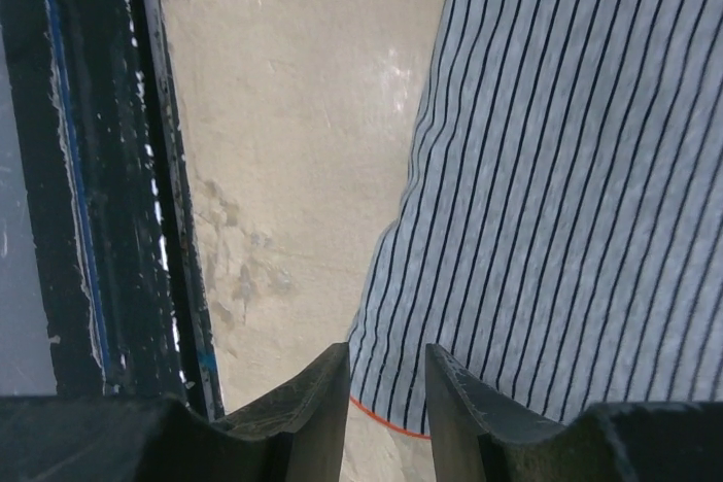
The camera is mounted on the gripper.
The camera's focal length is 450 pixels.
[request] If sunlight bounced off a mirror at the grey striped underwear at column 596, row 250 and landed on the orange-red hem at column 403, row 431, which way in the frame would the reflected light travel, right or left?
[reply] left
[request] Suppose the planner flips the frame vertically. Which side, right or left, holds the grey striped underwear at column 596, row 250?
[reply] right
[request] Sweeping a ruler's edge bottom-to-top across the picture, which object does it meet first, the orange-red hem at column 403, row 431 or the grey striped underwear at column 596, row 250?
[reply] the orange-red hem
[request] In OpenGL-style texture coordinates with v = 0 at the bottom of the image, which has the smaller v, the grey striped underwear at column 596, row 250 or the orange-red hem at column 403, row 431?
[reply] the orange-red hem
